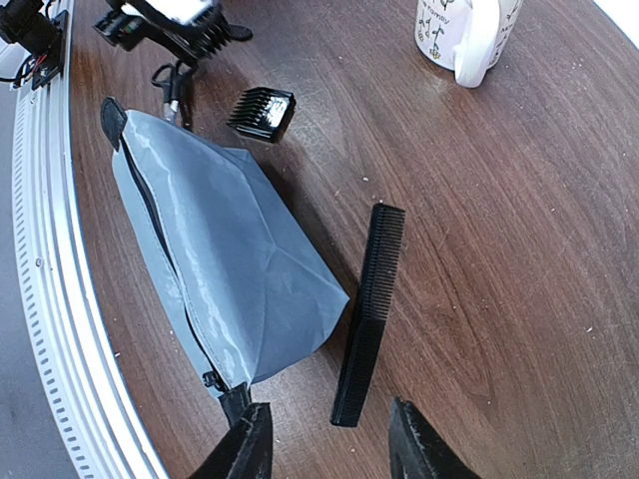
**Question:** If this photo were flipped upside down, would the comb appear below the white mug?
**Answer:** No

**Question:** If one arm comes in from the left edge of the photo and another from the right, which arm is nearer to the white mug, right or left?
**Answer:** Right

